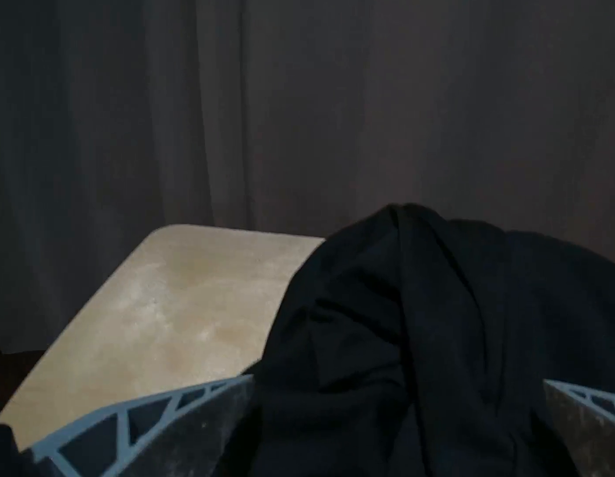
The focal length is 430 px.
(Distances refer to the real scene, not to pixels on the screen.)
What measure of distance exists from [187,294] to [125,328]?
0.125 ft

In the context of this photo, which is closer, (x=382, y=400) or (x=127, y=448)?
(x=127, y=448)

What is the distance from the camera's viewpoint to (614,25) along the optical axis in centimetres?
64.2

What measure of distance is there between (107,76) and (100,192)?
25.1 cm

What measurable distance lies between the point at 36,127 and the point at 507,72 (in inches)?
37.25

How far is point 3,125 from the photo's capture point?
35.60 inches

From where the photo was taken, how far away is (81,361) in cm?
20.8

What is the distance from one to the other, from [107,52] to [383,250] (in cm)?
84.5

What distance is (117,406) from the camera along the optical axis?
8.6 cm

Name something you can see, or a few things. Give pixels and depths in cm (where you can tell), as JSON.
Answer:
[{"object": "crumpled large black cloth garment", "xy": [452, 378]}, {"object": "pale wooden bench", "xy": [159, 311], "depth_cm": 24.2}]

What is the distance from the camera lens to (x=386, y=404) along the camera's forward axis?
14.0 cm

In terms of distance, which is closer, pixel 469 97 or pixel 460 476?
pixel 460 476

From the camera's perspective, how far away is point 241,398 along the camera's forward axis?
10.8 centimetres

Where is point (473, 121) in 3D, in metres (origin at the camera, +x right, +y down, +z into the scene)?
(0.302, -0.225, 0.769)

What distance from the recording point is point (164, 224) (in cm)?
99.1

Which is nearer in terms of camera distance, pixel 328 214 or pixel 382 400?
pixel 382 400

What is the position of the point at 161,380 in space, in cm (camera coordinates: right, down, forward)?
(-6.7, 6.3, 19.9)

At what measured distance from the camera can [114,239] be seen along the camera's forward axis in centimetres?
103.1
